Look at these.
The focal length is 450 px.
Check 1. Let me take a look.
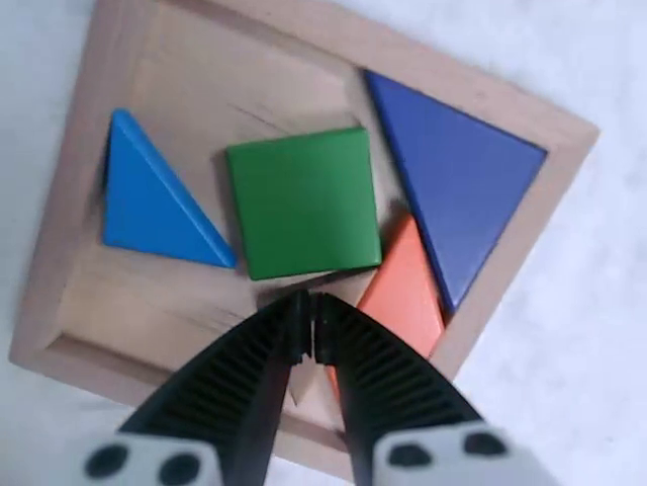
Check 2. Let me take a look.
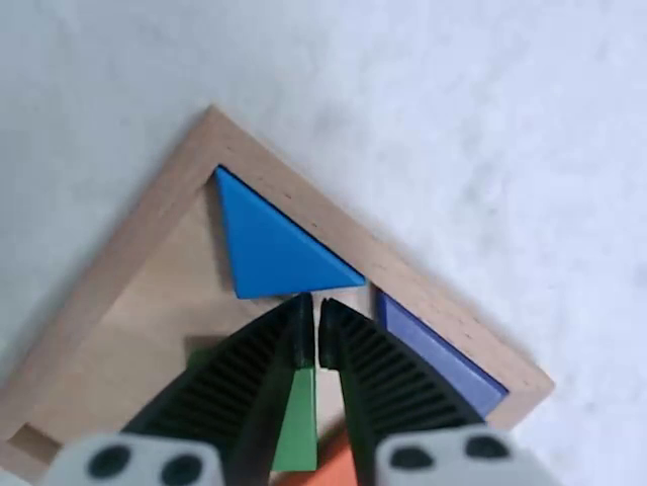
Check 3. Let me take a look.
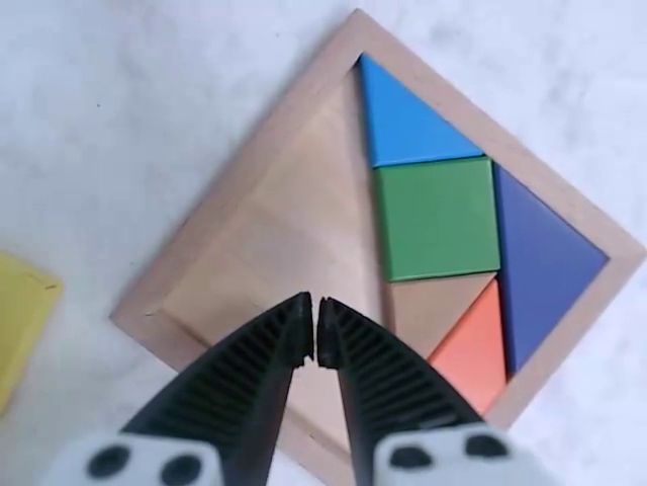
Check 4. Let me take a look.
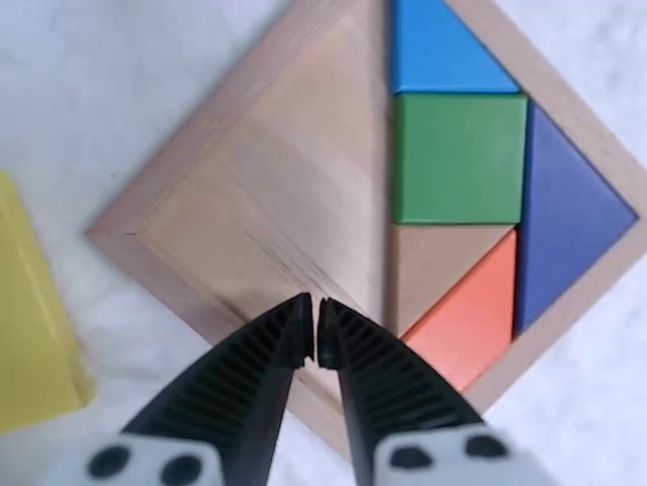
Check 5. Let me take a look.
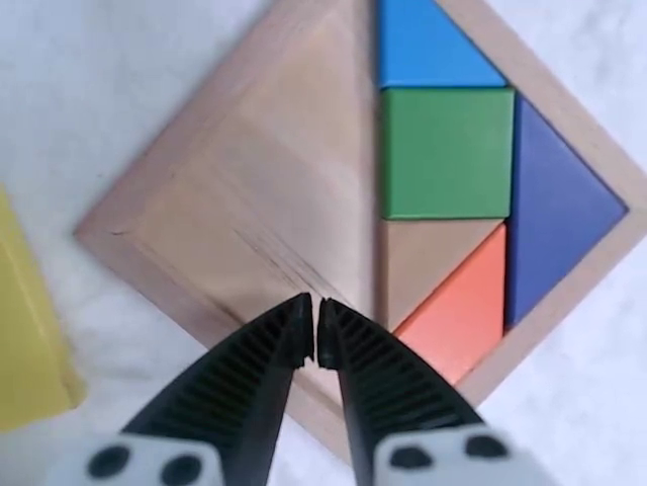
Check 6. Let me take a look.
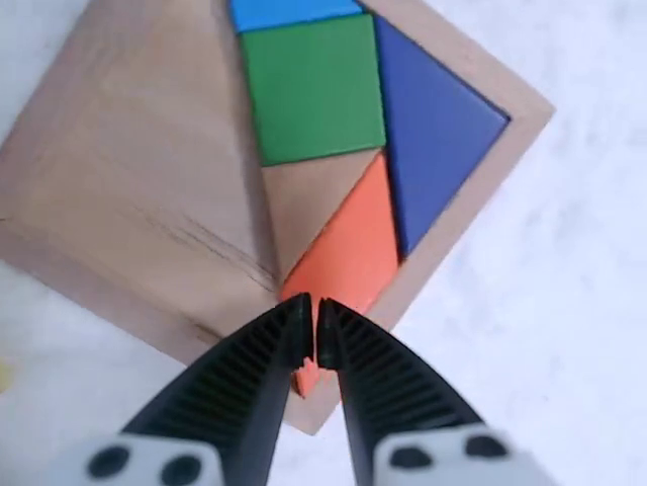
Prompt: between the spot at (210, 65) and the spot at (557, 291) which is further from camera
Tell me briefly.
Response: The spot at (557, 291), by depth.

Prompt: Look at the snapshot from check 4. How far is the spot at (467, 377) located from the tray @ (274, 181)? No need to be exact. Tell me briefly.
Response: I'd say 80 millimeters.

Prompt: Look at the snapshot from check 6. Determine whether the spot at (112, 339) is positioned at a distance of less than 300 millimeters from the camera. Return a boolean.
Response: True

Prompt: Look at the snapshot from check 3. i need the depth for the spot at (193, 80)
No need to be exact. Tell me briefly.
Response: 143 millimeters or so.

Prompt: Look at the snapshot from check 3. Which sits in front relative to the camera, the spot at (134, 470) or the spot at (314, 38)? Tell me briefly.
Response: It's the spot at (134, 470).

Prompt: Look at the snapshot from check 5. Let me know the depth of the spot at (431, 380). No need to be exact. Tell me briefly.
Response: Its depth is about 92 millimeters.

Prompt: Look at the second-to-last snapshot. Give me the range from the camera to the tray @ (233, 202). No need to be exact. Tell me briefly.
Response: Around 130 millimeters.

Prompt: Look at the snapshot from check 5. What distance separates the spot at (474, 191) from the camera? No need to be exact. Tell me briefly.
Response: The spot at (474, 191) sits about 126 millimeters away.

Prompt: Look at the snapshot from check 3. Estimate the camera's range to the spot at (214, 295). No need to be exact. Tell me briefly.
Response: About 144 millimeters from the camera.

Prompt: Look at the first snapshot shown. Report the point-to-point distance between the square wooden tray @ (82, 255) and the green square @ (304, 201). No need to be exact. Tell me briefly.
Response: My estimate is 64 millimeters.

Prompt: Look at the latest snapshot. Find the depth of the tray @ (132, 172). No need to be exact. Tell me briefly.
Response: It's 130 millimeters away.

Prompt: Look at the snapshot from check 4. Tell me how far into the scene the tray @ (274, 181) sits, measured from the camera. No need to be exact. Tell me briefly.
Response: 130 millimeters from the camera.

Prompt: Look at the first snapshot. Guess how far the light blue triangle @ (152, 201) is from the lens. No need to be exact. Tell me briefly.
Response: Maybe 115 millimeters.

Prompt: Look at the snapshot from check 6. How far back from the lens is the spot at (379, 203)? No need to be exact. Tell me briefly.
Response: About 129 millimeters.

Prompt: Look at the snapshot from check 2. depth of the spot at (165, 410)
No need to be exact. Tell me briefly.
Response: It's 84 millimeters away.

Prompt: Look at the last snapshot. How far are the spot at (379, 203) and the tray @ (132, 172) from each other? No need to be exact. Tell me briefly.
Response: About 71 millimeters apart.

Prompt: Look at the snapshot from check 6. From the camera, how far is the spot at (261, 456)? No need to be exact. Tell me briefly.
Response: I'd say 93 millimeters.

